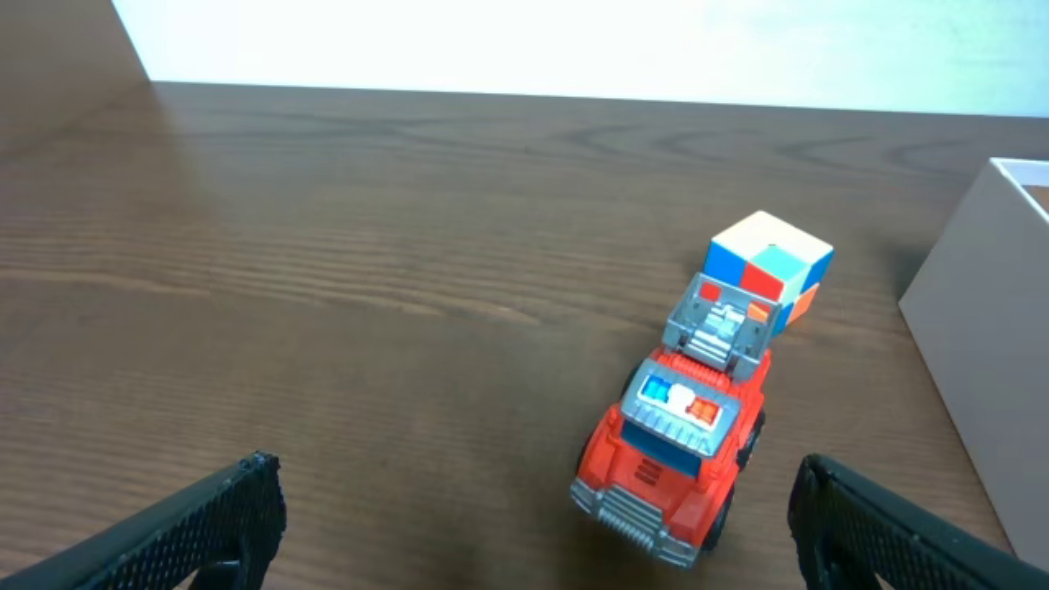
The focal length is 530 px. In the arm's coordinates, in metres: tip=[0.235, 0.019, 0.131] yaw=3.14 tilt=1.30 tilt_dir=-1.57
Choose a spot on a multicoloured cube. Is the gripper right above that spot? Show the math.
Multicoloured cube: pixel (766, 256)
Spot straight below the gripper: below the image
Error right in the image: about 0.133 m
Error up in the image: about 0.185 m
Image right, in the arm's axes = (cos(yaw), sin(yaw)) = (cos(3.14), sin(3.14)) = (-1.000, 0.002)
Image up, in the arm's axes = (-sin(yaw), cos(yaw)) = (-0.002, -1.000)
Move = error right * image right + error up * image up = 0.133 * (-1.000, 0.002) + 0.185 * (-0.002, -1.000) = (-0.133, -0.185) m
Target = tip + move = (0.235, 0.019) + (-0.133, -0.185) = (0.102, -0.166) m
Distance to move = sqrt((-0.133)^2 + (-0.185)^2) = 0.228 m
Lined up (within 0.02 m)? 0.228 >= 0.02, so no
